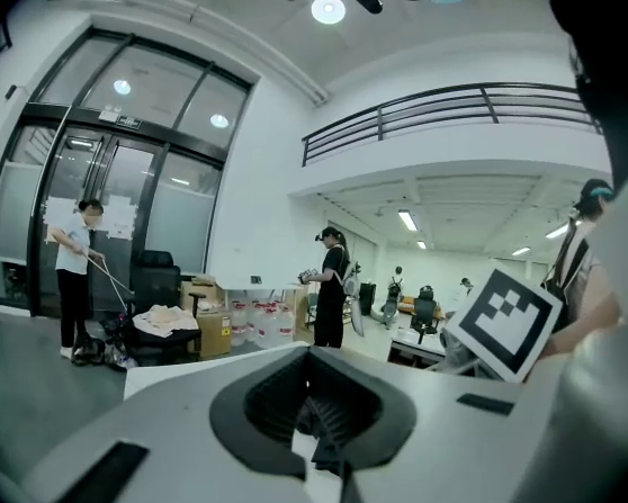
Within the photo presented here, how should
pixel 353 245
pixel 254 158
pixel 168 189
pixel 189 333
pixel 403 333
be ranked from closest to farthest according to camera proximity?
1. pixel 189 333
2. pixel 403 333
3. pixel 168 189
4. pixel 254 158
5. pixel 353 245

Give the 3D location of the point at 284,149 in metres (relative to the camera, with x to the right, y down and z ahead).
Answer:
(-0.549, -1.957, 2.971)

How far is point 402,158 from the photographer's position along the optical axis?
1787 mm

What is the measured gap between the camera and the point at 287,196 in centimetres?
308.3

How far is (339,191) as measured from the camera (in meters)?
3.295

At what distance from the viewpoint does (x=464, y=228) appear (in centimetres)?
353.1

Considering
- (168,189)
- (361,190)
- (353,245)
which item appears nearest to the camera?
(168,189)

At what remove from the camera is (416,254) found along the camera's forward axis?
5440mm

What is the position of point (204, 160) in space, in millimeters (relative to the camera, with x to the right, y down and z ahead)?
(-1689, -1458, 2222)

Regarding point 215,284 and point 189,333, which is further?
point 215,284

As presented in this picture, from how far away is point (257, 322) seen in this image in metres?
2.015

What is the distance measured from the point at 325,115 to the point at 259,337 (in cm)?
432.8

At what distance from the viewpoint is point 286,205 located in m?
3.067

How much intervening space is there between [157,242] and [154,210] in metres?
0.441

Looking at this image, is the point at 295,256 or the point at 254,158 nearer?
the point at 254,158

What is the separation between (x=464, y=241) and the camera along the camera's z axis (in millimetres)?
4321

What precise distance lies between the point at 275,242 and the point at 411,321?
334.6 centimetres

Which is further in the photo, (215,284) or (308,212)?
(308,212)

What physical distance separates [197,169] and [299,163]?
1901mm

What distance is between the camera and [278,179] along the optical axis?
2.924 m

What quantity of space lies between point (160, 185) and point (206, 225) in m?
0.913

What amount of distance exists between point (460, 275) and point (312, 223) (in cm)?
501.2

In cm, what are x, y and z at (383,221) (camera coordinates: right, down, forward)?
(191.9, -85.9, 454.9)
